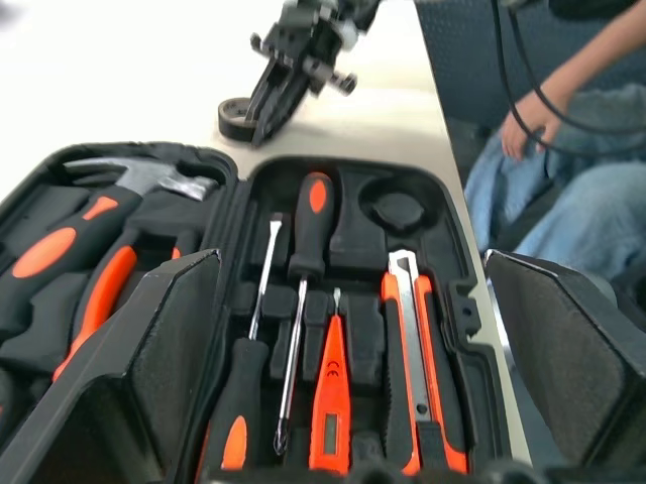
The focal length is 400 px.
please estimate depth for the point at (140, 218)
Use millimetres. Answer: 249 mm.
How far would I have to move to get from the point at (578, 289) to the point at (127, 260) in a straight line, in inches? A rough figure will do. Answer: 9 in.
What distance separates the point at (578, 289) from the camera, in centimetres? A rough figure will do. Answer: 7 cm.
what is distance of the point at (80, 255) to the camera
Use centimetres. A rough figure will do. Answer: 23 cm.
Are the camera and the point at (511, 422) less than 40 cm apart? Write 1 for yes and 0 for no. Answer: 1
